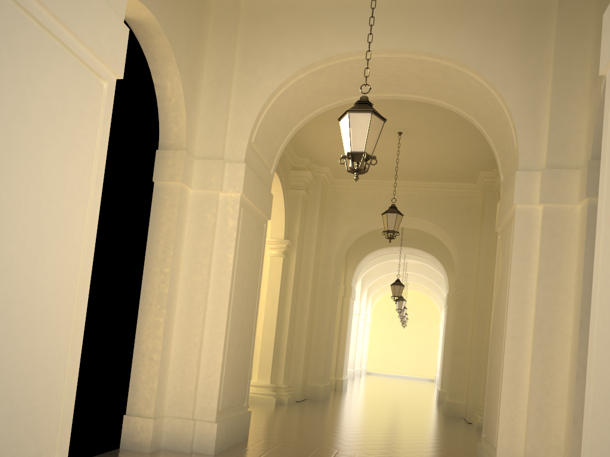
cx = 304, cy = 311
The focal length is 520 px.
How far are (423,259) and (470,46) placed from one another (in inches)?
719

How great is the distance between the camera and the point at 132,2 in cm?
570

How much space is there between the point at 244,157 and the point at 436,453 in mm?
5625

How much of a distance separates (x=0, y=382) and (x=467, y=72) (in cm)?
655

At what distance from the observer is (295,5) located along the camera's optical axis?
729cm

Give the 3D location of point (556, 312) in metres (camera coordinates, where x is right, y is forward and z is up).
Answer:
(2.97, 6.18, -0.01)

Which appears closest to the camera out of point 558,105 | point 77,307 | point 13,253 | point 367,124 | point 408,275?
point 13,253

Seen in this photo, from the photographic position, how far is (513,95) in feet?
21.6

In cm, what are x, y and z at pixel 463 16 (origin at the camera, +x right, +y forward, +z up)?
(206, 680, 384)

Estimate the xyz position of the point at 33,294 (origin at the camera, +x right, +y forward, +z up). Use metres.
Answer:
(-1.82, 3.49, 0.11)

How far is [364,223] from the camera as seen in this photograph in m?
15.7

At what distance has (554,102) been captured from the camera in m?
6.38

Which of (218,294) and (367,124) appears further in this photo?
(218,294)

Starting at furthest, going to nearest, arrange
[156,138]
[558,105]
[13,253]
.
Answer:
[156,138], [558,105], [13,253]

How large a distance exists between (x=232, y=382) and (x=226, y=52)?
469 centimetres

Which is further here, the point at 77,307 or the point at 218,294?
the point at 218,294

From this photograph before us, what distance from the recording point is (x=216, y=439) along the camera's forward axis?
275 inches

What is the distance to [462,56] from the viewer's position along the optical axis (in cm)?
676

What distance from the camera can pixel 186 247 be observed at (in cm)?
721

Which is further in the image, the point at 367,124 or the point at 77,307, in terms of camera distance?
the point at 367,124

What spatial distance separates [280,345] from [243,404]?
5.64 m

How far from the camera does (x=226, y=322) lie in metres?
7.11

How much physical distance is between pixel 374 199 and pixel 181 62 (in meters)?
9.49
